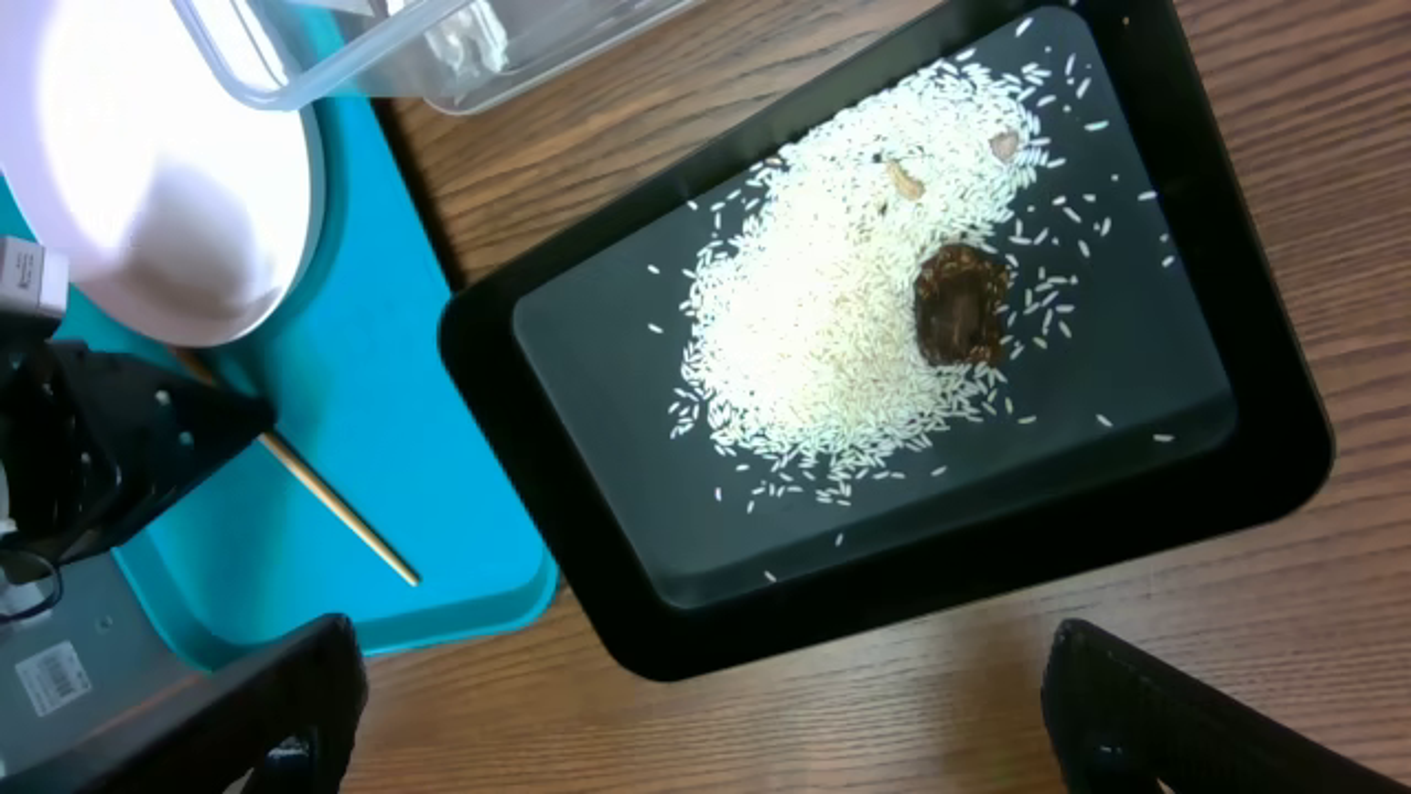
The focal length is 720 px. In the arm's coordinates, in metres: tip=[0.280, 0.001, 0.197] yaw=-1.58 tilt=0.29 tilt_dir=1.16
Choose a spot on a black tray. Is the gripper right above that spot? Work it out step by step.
Black tray: at (1065, 497)
Spot straight below the gripper: (838, 329)
Offset right in the picture ≈ 0.090 m
Offset up in the picture ≈ -0.060 m
Picture right, in the arm's axes = (cos(yaw), sin(yaw)) = (cos(-1.58), sin(-1.58)) = (-0.009, -1.000)
Picture up, in the arm's axes = (-sin(yaw), cos(yaw)) = (1.000, -0.009)
Move = offset right × picture right + offset up × picture up = 0.090 × (-0.009, -1.000) + (-0.060) × (1.000, -0.009) = (-0.061, -0.089) m
Goal = tip + move = (0.280, 0.001) + (-0.061, -0.089) = (0.219, -0.088) m
Distance to move = √((-0.061)² + (-0.089)²) = 0.108 m
Lined up (within 0.02 m)? 0.108 ≥ 0.02, so no
